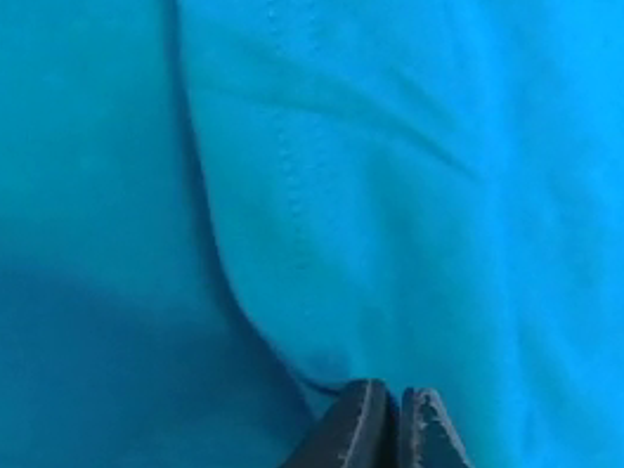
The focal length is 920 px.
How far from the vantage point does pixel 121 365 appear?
155mm

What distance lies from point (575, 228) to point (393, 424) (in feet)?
0.236

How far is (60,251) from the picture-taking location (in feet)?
0.478

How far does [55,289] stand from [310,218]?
0.138ft

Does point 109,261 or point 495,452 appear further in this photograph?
point 495,452

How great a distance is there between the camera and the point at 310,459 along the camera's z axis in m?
0.110

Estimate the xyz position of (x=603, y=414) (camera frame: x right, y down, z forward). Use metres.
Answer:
(0.064, 0.040, 0.196)

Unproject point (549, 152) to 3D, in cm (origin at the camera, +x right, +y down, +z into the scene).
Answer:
(4.6, -1.6, 17.5)

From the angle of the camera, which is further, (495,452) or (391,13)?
(495,452)

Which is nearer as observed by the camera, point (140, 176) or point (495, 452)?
point (140, 176)

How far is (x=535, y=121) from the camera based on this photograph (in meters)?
0.172

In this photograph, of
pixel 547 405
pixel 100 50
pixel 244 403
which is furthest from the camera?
pixel 547 405

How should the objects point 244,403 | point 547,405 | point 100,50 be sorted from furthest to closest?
point 547,405 > point 244,403 > point 100,50

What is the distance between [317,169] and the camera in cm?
15.7

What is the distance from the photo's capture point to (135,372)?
156 millimetres

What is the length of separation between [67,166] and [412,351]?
70 millimetres

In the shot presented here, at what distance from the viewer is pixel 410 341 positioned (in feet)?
0.566

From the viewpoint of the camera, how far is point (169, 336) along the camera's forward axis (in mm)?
156

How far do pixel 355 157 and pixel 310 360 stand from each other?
37 millimetres

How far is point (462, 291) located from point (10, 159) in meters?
0.081

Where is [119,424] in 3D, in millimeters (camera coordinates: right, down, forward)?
(-32, 32, 158)

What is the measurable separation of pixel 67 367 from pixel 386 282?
56mm

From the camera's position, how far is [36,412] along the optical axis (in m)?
0.152
